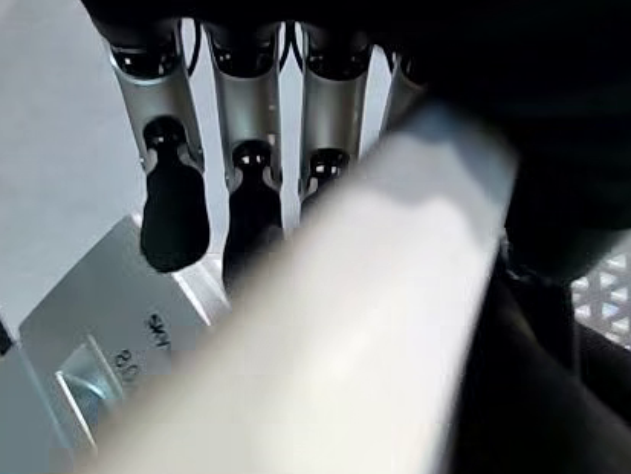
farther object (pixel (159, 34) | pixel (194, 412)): pixel (159, 34)
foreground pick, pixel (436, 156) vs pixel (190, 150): pixel (436, 156)
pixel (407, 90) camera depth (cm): 11.8
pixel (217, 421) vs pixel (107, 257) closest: pixel (217, 421)
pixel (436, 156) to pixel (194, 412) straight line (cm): 6.0
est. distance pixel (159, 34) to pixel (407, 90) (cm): 6.1
